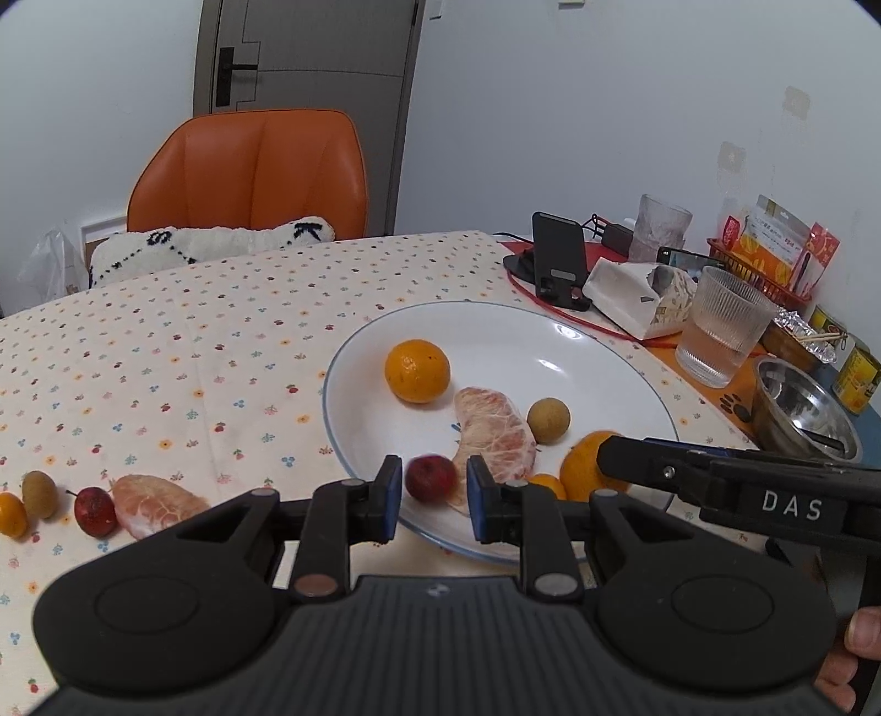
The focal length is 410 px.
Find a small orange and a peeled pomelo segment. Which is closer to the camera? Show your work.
Small orange: pixel (417, 366), depth: about 23.4 cm
Peeled pomelo segment: pixel (148, 503), depth: about 14.8 cm
Depths: 14.8 < 23.4
Closer to the camera: peeled pomelo segment
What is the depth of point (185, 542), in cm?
6.3
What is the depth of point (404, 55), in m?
1.336
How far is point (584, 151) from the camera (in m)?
0.883
